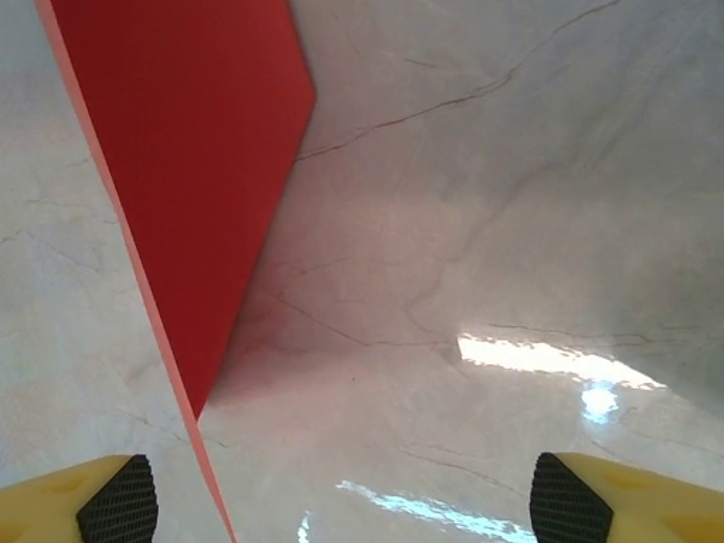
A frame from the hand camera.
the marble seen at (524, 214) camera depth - 110 mm
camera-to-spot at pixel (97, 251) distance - 209 mm
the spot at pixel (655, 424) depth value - 110 mm
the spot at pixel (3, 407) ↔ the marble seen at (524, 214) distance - 359 mm
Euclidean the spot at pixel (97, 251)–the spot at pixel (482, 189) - 158 mm
